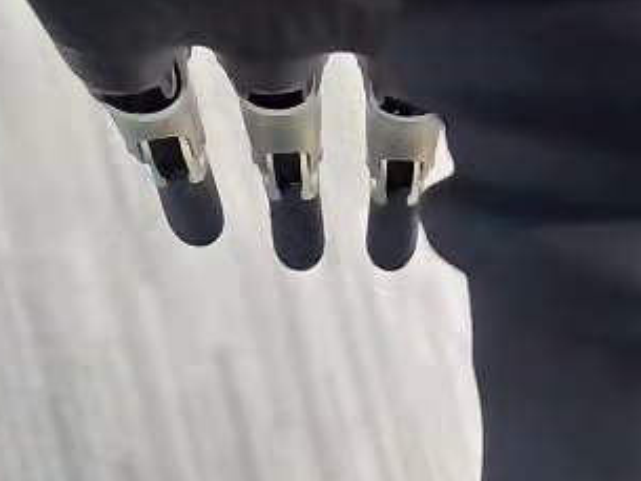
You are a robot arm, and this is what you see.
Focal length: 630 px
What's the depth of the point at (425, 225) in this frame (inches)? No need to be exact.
3
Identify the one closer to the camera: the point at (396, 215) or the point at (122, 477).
point at (396, 215)
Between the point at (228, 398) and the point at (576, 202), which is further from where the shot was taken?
point at (228, 398)
